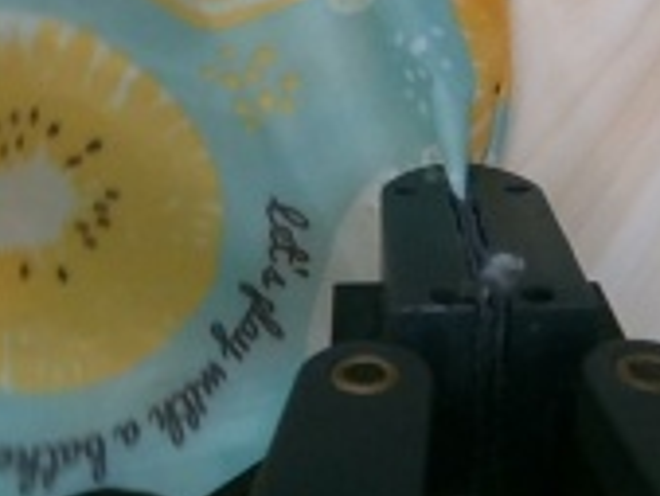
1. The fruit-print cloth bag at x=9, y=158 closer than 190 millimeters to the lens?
yes
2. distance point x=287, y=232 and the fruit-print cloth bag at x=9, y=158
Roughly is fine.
37 millimeters
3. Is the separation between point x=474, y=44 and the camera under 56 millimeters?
no
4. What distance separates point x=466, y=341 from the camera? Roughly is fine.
79 millimeters
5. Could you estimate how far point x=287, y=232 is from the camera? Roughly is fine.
113 millimeters
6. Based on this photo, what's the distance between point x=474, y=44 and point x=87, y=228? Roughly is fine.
56 millimeters
